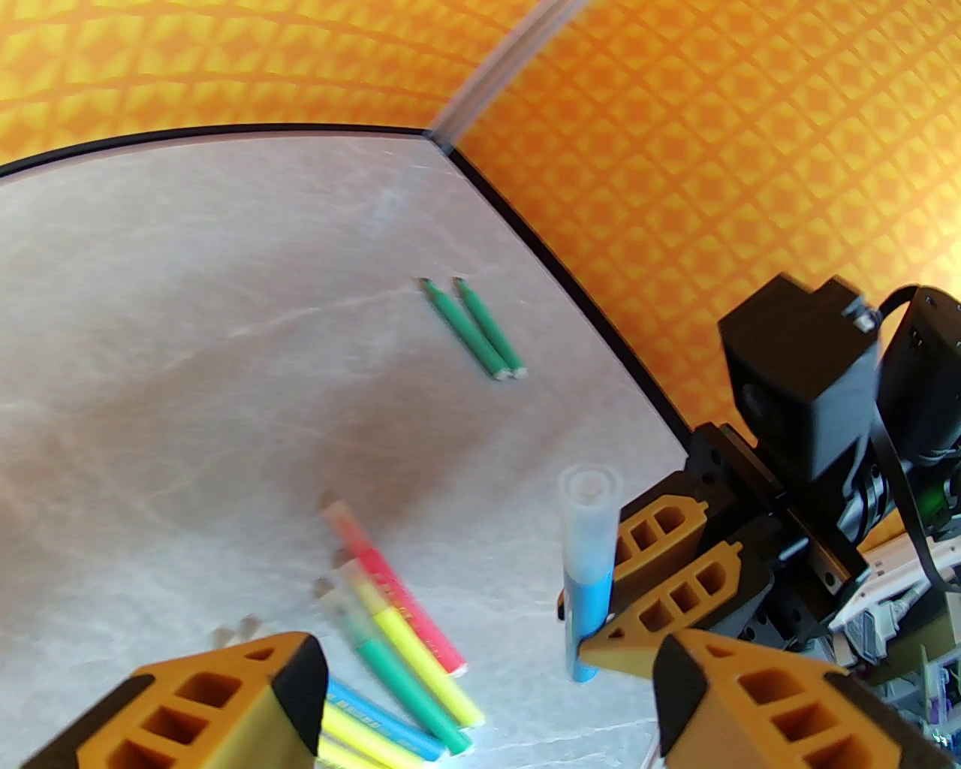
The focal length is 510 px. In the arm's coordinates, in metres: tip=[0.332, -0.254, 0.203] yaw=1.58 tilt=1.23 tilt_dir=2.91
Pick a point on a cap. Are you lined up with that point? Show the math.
Cap: at (590, 512)
Spot straight below the gripper: (248, 685)
Gap right in the picture ~ 0.029 m
Gap up in the picture ~ 0.030 m
Picture right, in the arm's axes = (cos(yaw), sin(yaw)) = (cos(1.58), sin(1.58)) = (-0.009, 1.000)
Picture up, in the arm's axes = (-sin(yaw), cos(yaw)) = (-1.000, -0.009)
Move = gap right * picture right + gap up * picture up = 0.029 * (-0.009, 1.000) + 0.030 * (-1.000, -0.009) = (-0.030, 0.029) m
Target = tip + move = (0.332, -0.254) + (-0.030, 0.029) = (0.302, -0.225) m
Length of the move = sqrt((-0.030)**2 + 0.029**2) = 0.042 m
Lined up (within 0.02 m)? 0.042 >= 0.02, so no
